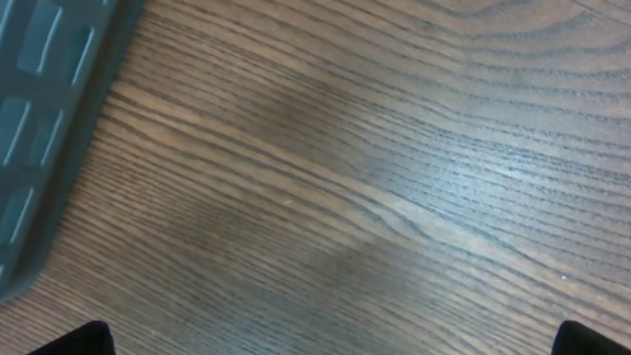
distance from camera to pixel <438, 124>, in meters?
0.211

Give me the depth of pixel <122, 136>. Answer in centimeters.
22.4

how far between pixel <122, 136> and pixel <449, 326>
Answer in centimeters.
19.9

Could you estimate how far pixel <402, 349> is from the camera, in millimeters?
210

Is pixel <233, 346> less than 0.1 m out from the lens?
No.

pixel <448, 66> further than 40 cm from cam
No.

